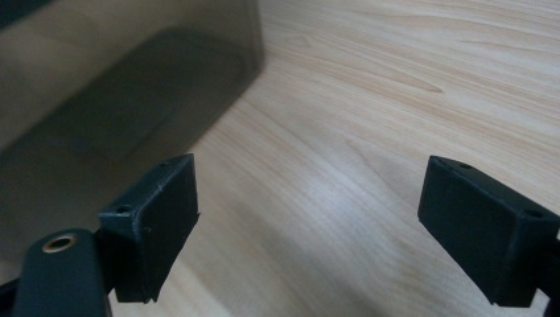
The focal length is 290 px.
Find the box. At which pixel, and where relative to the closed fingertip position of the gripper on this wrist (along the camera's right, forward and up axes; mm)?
(112, 86), offset (-135, 104, 61)

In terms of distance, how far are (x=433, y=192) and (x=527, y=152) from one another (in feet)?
0.267

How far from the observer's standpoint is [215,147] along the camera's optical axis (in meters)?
0.167

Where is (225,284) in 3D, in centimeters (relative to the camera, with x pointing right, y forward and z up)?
(-2.4, 12.4, -5.5)

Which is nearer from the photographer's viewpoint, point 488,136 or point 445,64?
point 488,136

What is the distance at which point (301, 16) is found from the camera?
0.224m

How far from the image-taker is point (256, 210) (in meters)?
0.141

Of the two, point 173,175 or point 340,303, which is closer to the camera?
point 173,175

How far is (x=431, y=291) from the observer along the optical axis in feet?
0.360

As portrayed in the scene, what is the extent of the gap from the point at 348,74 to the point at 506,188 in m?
0.125

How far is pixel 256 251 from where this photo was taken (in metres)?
0.130

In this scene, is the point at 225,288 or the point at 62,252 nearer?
the point at 62,252

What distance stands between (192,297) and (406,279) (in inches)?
3.53

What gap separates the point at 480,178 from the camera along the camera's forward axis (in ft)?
0.254

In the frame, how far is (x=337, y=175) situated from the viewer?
0.473 feet

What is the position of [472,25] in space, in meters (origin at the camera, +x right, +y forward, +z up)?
(0.126, 0.186, 0.086)

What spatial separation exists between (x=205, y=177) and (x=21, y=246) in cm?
10.5

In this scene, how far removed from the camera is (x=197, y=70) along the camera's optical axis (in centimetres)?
20.9
